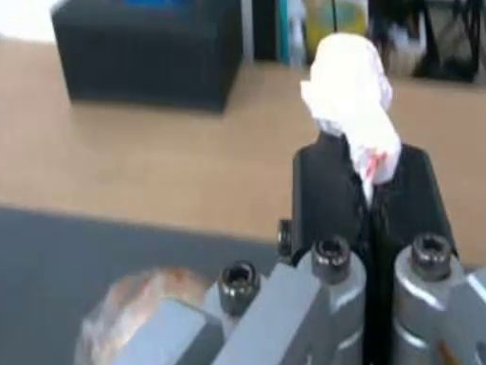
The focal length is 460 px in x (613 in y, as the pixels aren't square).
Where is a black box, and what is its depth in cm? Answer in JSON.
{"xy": [144, 35], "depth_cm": 54.1}
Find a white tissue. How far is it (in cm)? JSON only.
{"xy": [346, 92], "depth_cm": 12.3}
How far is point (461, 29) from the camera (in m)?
2.463
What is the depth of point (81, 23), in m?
0.542
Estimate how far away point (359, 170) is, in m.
0.117
